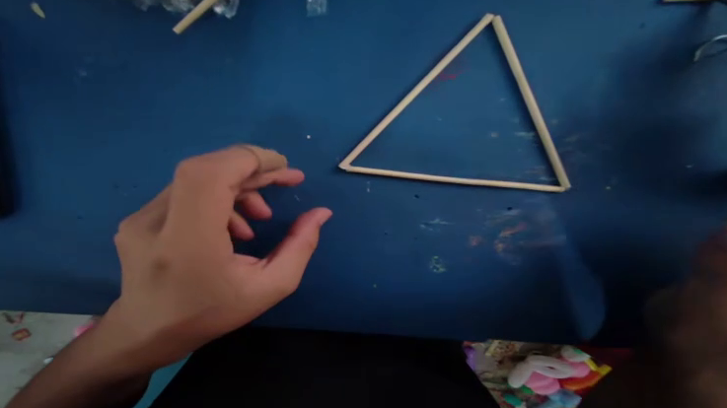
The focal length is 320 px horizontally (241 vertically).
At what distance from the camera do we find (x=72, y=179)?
180mm

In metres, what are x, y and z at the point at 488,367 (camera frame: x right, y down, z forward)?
(0.473, 0.855, 1.333)

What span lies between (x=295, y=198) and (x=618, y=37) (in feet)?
0.733

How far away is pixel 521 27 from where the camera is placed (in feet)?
0.697

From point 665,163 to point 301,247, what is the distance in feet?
0.793

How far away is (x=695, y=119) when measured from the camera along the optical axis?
245mm

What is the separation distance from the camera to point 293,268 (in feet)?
0.525

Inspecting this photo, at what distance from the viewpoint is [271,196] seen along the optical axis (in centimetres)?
20.1

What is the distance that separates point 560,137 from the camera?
23.1cm

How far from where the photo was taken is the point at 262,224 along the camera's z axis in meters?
0.200

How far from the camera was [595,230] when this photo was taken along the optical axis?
244 mm

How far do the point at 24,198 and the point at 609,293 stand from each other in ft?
1.370

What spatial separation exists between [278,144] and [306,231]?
0.079m

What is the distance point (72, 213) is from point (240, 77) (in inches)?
6.62

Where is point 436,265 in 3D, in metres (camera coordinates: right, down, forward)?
(0.046, 0.056, 0.228)

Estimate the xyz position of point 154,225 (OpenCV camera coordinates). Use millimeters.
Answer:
(-79, 10, 107)

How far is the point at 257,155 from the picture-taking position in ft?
0.403
